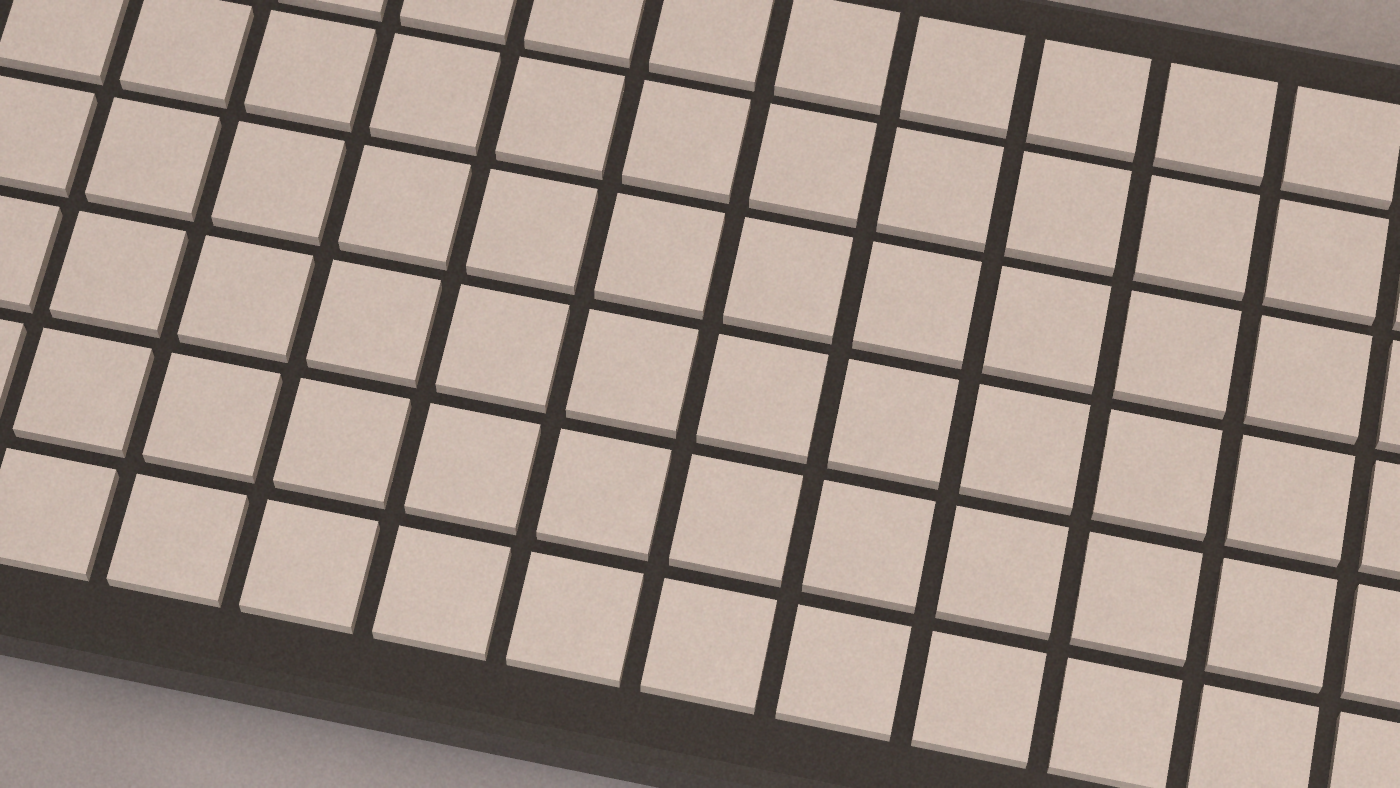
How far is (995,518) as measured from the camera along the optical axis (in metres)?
0.488

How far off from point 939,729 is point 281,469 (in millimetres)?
99

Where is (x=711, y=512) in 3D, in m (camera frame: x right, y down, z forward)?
(0.002, 0.017, 0.488)

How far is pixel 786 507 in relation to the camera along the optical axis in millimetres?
489

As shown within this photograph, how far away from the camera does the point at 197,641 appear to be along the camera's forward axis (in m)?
0.483

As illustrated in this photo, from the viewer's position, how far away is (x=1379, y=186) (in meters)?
0.509

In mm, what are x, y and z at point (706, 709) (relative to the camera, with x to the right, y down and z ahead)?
(1, 44, 480)

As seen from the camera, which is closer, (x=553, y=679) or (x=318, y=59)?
(x=553, y=679)

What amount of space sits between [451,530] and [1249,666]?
0.113 meters

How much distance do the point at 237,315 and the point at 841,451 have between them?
0.292ft

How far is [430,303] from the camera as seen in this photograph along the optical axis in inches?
19.70

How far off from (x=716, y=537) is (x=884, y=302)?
4.4cm

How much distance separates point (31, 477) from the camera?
1.606 ft

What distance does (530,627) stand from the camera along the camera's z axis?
48.1 cm

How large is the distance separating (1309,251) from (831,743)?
0.102 metres

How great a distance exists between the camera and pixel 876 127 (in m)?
0.513

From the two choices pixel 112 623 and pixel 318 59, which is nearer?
pixel 112 623

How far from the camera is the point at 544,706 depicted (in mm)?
480

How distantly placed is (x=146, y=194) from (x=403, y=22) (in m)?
0.047

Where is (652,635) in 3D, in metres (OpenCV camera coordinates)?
(-0.007, 0.033, 0.481)
